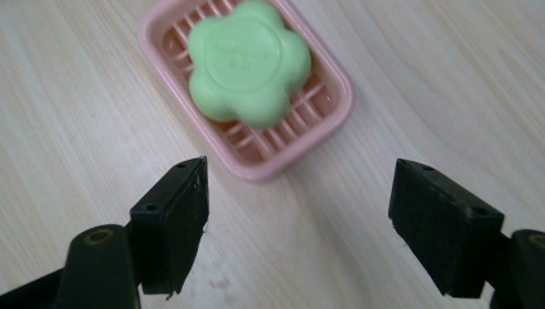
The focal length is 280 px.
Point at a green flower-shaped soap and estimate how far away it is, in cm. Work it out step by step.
Position in the image: (251, 56)
Opposite edges: (194, 64), (310, 64)
Apparent span = 310 - 194 = 116 px
True span ~ 5.8 cm
Depth = focal length * true span / apparent span = 280 * 5.8 / 116 = 14.0 cm
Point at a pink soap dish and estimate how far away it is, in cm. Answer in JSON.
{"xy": [256, 152], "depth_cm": 15.9}
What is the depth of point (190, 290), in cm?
17.8
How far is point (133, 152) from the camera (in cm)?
18.9
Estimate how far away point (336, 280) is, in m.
0.174
